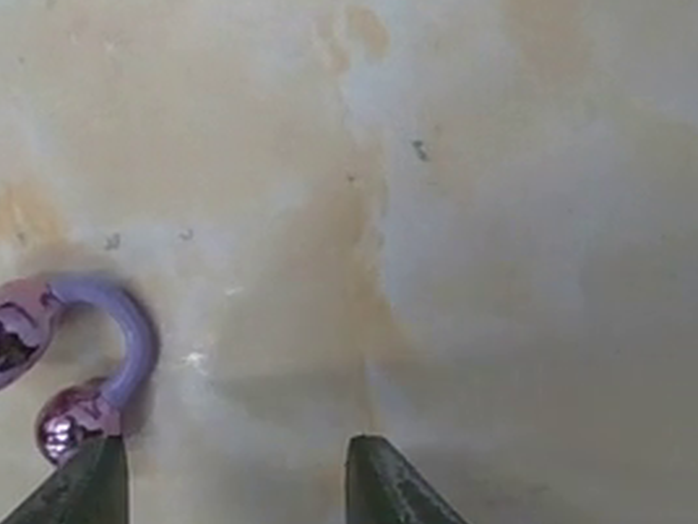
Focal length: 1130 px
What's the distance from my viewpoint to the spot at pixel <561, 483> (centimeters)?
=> 15.3 centimeters
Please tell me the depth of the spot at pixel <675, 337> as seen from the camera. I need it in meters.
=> 0.143 meters
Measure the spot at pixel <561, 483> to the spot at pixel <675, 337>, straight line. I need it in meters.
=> 0.026 meters
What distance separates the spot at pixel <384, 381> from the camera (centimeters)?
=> 15.6 centimeters
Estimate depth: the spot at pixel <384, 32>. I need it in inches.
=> 5.6 inches
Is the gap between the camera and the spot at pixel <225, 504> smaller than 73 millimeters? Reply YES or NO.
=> NO
